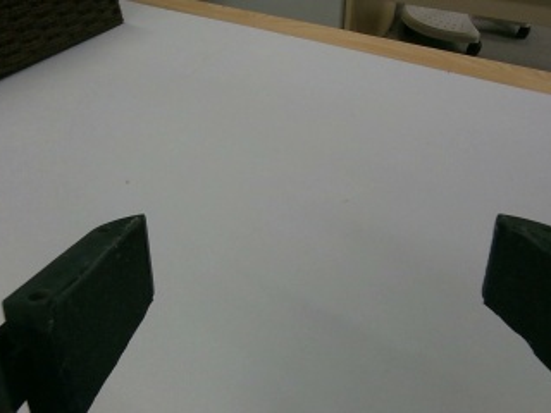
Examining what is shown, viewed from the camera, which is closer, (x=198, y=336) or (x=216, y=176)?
(x=198, y=336)

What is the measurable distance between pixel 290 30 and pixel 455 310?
43.2cm

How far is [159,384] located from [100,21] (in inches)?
18.28

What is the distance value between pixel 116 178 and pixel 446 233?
240 mm

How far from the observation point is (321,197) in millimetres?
263

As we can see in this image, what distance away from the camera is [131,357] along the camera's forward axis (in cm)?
19.2

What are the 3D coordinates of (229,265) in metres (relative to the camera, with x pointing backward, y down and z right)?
(-0.227, 0.036, -0.027)

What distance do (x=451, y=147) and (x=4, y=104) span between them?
421 millimetres

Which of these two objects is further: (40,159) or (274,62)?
(274,62)

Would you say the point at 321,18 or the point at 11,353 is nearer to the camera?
the point at 11,353

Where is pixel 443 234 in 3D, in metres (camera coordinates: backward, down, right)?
(-0.233, 0.018, 0.106)

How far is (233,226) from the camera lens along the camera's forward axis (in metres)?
0.249

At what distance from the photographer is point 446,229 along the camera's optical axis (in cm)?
23.6

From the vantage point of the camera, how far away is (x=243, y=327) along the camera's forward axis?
0.199m

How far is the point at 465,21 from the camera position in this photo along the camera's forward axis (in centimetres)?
159.2

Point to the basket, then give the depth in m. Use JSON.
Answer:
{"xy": [14, 33], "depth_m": 0.401}

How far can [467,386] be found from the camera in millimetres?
171

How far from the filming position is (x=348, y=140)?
0.307m
